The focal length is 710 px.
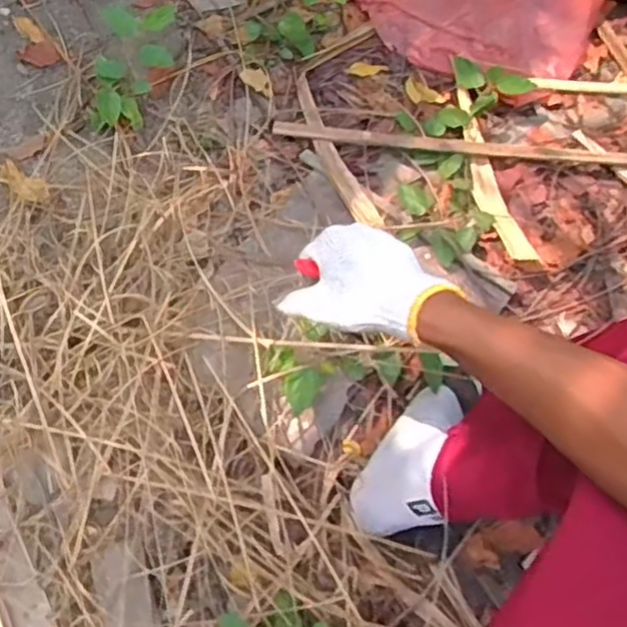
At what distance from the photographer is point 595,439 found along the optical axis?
1.613ft

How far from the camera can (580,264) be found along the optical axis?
0.944 m

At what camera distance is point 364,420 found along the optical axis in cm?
85.8

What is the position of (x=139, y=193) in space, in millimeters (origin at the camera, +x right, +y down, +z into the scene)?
(-221, -152, 868)

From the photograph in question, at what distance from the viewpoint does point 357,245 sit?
58.7 centimetres

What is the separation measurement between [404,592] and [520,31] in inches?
31.26

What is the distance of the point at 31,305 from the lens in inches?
31.38

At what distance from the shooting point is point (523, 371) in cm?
50.8

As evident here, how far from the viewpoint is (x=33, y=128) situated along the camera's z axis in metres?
0.901

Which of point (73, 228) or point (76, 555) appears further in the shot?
point (73, 228)

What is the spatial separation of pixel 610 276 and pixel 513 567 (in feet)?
1.234

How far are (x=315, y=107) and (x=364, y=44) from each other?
0.491 feet

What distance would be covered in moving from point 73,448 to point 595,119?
0.842 metres

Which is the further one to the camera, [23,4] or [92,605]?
[23,4]

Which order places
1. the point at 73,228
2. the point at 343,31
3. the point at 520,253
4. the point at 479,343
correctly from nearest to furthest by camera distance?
the point at 479,343 → the point at 73,228 → the point at 520,253 → the point at 343,31

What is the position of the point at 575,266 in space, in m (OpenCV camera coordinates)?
(0.322, -0.067, 0.941)

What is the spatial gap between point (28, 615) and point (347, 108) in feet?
2.390

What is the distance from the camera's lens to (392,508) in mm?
763

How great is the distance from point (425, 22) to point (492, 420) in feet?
2.192

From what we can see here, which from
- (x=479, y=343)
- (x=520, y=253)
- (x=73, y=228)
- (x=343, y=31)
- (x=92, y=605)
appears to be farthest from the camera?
(x=343, y=31)

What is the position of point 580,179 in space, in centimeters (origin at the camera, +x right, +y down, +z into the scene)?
(36.4, -19.2, 101.7)

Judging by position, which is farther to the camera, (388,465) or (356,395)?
(356,395)

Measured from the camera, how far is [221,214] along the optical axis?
0.901 meters
